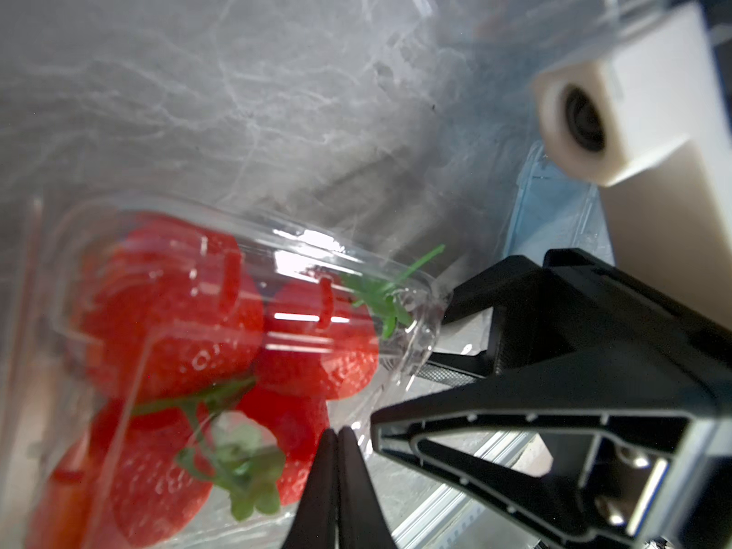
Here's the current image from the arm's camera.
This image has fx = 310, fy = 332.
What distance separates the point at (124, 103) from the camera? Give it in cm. 6.6
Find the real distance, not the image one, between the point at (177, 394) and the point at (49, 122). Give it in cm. 6.5
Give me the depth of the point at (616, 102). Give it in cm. 7.3
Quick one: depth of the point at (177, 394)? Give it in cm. 7.5
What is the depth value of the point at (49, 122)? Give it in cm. 6.1
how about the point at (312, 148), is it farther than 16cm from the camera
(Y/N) N.
